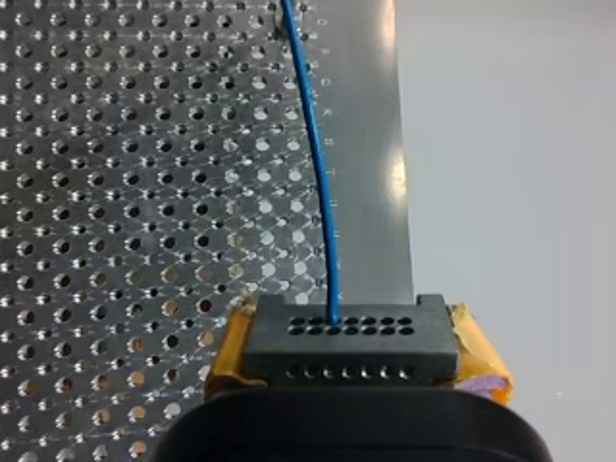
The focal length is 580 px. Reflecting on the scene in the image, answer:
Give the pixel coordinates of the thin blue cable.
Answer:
(318,164)

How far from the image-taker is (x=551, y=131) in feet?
1.338

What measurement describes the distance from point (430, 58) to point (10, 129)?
0.272 meters

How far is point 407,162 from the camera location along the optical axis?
39.0 cm

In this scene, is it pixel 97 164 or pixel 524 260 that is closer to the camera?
pixel 97 164

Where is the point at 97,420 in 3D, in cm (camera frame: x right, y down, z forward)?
(-12.2, 11.0, 34.1)

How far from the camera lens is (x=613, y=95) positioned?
421mm

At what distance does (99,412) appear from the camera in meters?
0.342

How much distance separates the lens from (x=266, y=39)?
381mm

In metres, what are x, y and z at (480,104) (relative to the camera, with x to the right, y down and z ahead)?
(0.121, -0.088, 0.403)

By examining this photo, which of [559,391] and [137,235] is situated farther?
[559,391]

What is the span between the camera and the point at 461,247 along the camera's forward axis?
1.277 feet

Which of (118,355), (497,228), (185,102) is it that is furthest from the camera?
(497,228)

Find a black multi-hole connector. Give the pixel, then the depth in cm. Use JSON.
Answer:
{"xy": [353, 353], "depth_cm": 10.7}

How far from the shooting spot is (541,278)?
39.7 centimetres

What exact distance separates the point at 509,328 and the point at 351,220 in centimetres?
13.4

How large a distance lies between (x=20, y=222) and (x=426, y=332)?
30.6cm

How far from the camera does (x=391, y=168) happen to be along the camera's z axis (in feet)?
1.241

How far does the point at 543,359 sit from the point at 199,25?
12.57 inches
